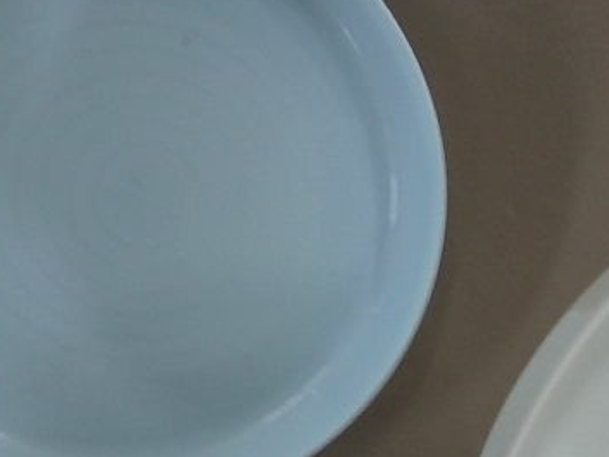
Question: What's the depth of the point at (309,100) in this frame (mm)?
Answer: 261

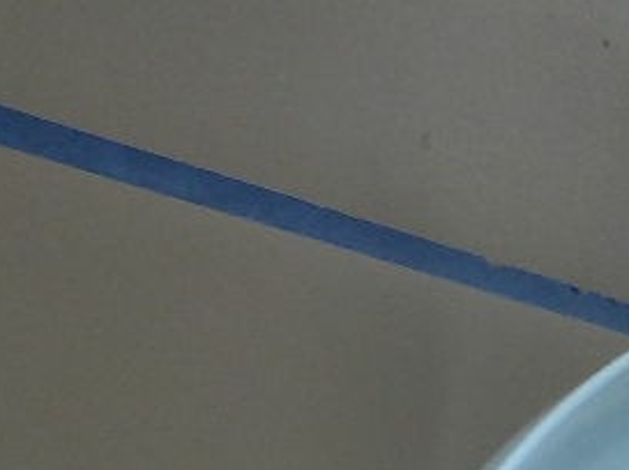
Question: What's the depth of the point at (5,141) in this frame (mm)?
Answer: 273

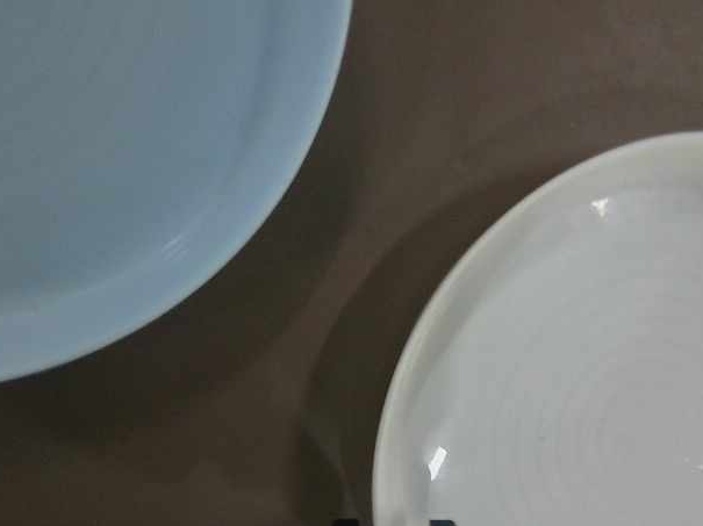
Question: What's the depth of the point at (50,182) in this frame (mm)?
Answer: 131

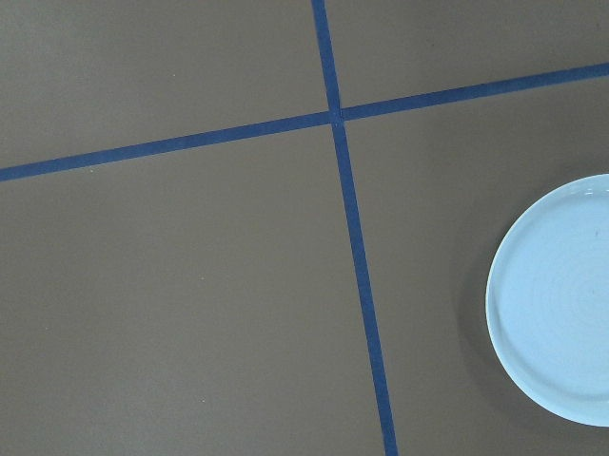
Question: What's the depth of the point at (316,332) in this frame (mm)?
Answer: 358

